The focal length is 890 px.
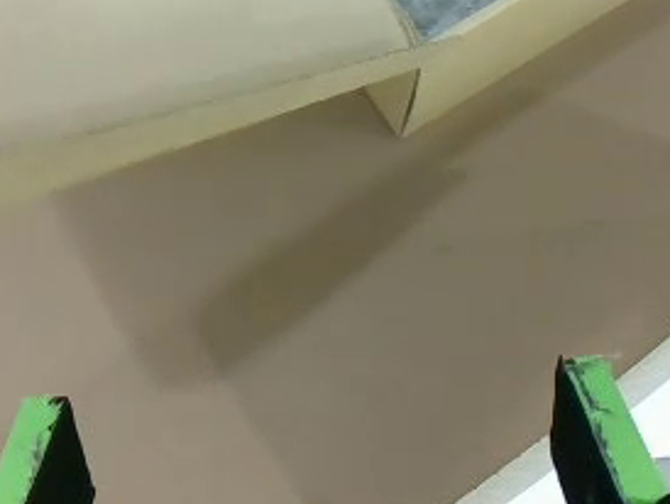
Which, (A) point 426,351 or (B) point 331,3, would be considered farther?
(A) point 426,351

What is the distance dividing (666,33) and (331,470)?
30.0 centimetres

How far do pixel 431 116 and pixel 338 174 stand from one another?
5.7 cm

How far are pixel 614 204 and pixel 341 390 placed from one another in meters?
0.171

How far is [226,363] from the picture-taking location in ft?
1.424

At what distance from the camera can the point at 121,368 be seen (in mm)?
434

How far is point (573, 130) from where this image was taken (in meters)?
0.455

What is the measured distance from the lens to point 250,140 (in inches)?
17.97

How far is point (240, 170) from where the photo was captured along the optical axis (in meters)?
0.452

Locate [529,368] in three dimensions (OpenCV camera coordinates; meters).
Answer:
(0.096, 0.059, 0.433)

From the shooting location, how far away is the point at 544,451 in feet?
1.277

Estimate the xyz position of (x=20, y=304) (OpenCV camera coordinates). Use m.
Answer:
(-0.163, 0.030, 0.440)

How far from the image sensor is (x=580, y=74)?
1.512 ft

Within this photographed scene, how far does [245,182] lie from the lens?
451 mm

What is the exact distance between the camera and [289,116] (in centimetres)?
45.9

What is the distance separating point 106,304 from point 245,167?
100 millimetres

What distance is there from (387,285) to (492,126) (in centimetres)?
10.1

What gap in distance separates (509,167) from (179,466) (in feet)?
0.740

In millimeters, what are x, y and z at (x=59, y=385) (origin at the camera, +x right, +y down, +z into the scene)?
(-139, 70, 432)
